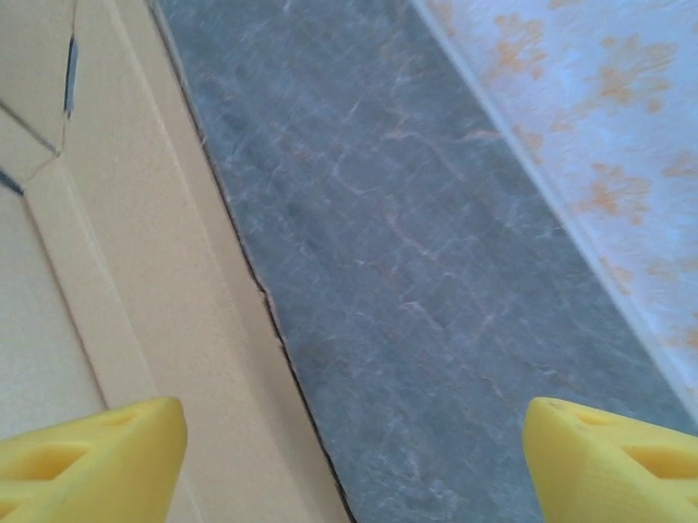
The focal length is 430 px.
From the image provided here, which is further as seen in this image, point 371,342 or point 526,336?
point 526,336

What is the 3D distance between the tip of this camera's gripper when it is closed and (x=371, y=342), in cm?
22.6

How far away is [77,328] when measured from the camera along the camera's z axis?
0.273m

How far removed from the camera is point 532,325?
34.6 centimetres

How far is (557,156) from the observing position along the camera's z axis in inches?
14.43

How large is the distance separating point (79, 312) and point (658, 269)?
43.1 centimetres

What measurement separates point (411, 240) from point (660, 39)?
0.200 m

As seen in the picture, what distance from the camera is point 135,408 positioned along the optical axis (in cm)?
8.4

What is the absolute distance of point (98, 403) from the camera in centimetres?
27.0

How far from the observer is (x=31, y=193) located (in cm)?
27.3

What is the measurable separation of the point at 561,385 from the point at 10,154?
427 mm

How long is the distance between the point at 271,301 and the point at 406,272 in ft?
0.344

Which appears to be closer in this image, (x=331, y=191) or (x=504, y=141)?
(x=331, y=191)

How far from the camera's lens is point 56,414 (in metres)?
0.262

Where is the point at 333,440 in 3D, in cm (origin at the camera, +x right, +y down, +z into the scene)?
(-1.4, 13.0, 30.1)

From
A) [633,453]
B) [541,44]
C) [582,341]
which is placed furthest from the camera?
[582,341]

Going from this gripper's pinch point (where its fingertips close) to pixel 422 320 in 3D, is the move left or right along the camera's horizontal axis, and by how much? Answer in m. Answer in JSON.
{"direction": "right", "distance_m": 0.053}

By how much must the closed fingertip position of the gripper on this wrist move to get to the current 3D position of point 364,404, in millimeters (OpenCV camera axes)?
(8, 72, 216)

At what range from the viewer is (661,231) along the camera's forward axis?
324mm

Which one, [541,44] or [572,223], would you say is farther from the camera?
[572,223]

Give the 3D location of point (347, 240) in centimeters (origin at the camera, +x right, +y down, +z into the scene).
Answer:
(-0.5, -1.3, 32.5)

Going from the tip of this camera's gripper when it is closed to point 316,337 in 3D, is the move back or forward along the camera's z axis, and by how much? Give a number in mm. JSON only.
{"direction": "forward", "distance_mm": 216}

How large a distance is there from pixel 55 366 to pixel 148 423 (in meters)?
0.243

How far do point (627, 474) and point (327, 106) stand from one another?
1.057ft

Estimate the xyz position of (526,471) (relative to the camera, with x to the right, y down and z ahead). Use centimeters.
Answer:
(13.3, 16.5, 32.6)

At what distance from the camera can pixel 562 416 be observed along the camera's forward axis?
0.080 metres

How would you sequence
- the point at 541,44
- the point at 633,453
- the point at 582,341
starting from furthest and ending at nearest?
the point at 582,341
the point at 541,44
the point at 633,453
